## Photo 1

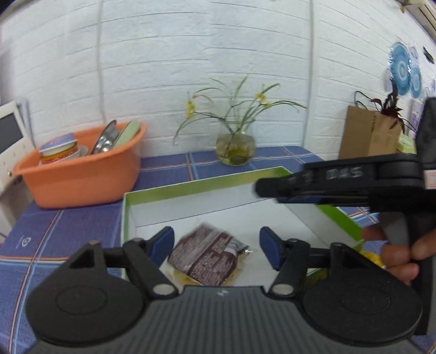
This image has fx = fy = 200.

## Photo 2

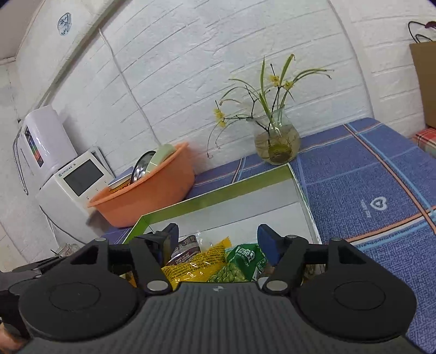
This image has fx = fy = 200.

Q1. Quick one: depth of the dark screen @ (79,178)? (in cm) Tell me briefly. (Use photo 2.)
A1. Estimated at 63.0 cm.

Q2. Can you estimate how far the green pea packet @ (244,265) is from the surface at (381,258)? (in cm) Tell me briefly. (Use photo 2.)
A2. Just about 14.2 cm.

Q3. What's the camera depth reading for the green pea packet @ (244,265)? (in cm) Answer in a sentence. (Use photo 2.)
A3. It's about 16.1 cm away.

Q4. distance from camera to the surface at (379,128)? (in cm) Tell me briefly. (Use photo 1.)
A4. 56.0 cm from the camera.

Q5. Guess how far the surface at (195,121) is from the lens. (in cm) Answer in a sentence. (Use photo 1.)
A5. The depth is 56.4 cm.

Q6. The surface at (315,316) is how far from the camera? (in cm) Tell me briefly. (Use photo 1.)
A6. 4.3 cm, roughly.

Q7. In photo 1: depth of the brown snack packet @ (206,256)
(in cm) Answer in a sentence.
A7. That's 22.3 cm.

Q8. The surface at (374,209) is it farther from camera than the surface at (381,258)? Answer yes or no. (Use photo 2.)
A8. Yes.

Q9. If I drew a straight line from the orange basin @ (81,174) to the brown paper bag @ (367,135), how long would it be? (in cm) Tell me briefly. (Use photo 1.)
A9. Looks like 84.3 cm.

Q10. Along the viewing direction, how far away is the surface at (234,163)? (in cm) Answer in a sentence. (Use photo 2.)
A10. The surface at (234,163) sits about 58.2 cm away.

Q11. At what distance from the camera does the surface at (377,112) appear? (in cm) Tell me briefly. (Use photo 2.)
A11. Looks like 40.9 cm.

